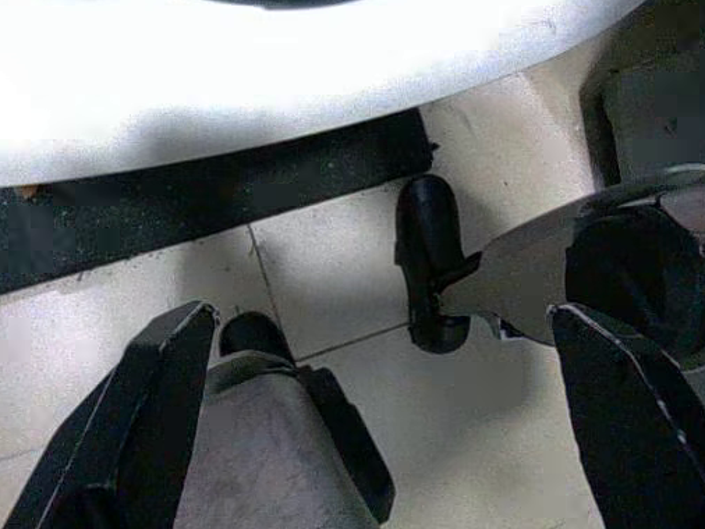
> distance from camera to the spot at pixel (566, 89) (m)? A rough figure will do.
That's 0.68 meters.
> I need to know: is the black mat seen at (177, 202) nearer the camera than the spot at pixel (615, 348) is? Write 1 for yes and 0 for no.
0
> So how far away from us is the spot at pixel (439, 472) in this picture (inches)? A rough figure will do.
27 inches from the camera.
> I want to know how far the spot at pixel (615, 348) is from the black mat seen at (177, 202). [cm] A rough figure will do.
55 centimeters
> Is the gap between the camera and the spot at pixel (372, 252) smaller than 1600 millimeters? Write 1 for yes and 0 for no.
1
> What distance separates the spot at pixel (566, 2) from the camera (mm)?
231 millimeters.
